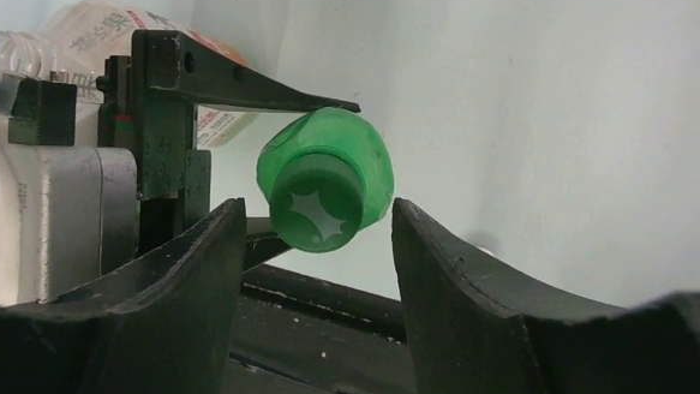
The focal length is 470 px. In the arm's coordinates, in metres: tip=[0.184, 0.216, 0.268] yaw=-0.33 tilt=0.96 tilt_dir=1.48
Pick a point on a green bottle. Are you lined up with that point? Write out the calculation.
Green bottle: pixel (324, 172)
Where the gripper would land if lowered vertically: (317, 211)
Offset right in the image ~ 0.004 m
Offset up in the image ~ 0.012 m
Image right, in the arm's axes = (cos(yaw), sin(yaw)) = (cos(-0.33), sin(-0.33)) = (0.946, -0.324)
Image up, in the arm's axes = (-sin(yaw), cos(yaw)) = (0.324, 0.946)
Move = offset right * image right + offset up * image up = 0.004 * (0.946, -0.324) + 0.012 * (0.324, 0.946) = (0.008, 0.010) m
Goal = tip + move = (0.184, 0.216) + (0.008, 0.010) = (0.192, 0.226) m
Length of the move = sqrt(0.008**2 + 0.010**2) = 0.013 m
Lined up (within 0.02 m)? 0.013 < 0.02, so yes
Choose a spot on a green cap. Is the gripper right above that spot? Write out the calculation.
Green cap: pixel (317, 197)
Where the gripper would land if lowered vertically: (317, 211)
Offset right in the image ~ 0.002 m
Offset up in the image ~ 0.005 m
Image right, in the arm's axes = (cos(yaw), sin(yaw)) = (cos(-0.33), sin(-0.33)) = (0.946, -0.324)
Image up, in the arm's axes = (-sin(yaw), cos(yaw)) = (0.324, 0.946)
Move = offset right * image right + offset up * image up = 0.002 * (0.946, -0.324) + 0.005 * (0.324, 0.946) = (0.004, 0.004) m
Goal = tip + move = (0.184, 0.216) + (0.004, 0.004) = (0.188, 0.220) m
Length of the move = sqrt(0.004**2 + 0.004**2) = 0.006 m
Lined up (within 0.02 m)? 0.006 < 0.02, so yes
